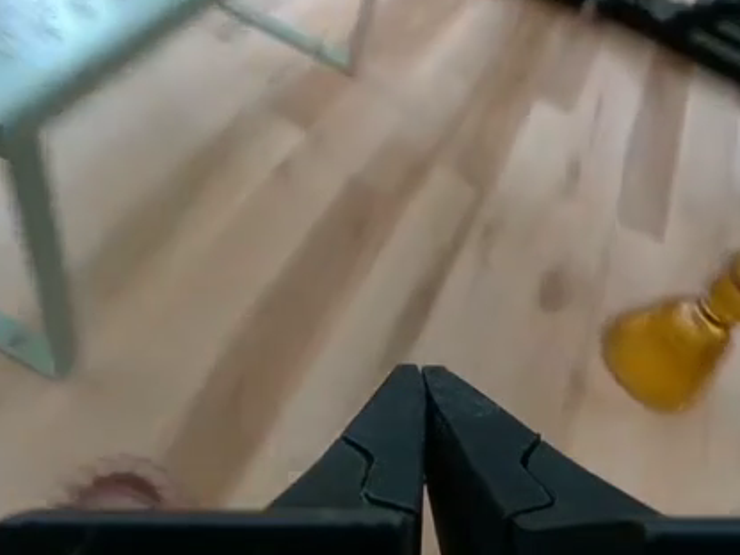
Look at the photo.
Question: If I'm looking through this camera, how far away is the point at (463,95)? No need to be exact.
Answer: 49 cm

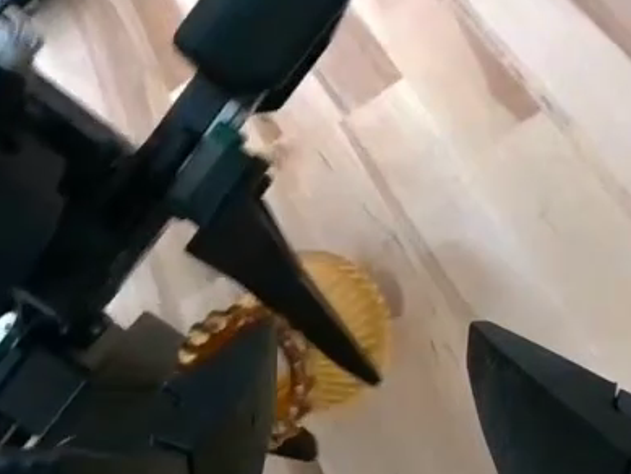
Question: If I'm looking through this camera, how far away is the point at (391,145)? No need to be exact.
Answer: 30 cm

